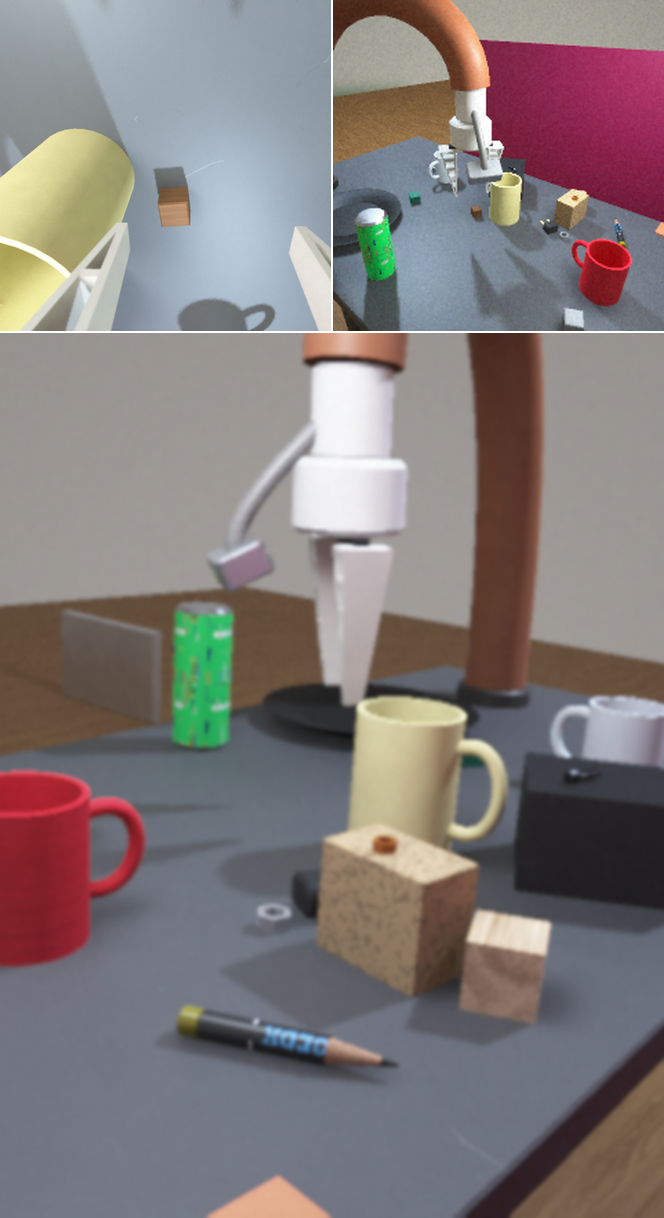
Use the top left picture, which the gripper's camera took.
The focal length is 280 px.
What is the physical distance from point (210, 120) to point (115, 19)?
86mm

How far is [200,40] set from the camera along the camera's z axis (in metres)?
0.167

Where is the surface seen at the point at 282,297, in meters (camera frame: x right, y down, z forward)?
(0.117, 0.132, 0.269)

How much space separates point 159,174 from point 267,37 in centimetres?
11.9

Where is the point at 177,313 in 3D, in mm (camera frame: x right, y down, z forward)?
(13, 158, 293)

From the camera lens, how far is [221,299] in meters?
0.277

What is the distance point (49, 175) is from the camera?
0.145 metres

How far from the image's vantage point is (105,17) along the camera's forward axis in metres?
0.167

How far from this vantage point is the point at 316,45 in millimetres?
162

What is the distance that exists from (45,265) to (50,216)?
0.257 ft

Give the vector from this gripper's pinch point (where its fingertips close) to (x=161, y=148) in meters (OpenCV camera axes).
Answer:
(-0.021, -0.042, 0.092)

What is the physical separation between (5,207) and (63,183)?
2.9cm

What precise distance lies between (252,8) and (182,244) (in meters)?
0.187

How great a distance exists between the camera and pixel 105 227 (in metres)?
0.149

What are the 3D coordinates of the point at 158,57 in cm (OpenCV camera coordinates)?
(-0.4, -6.8, 17.4)

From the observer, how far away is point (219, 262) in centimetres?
25.3

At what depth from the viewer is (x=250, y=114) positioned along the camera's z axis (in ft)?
0.608

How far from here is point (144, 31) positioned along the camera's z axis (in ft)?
0.551

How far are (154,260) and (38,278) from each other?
0.109 metres
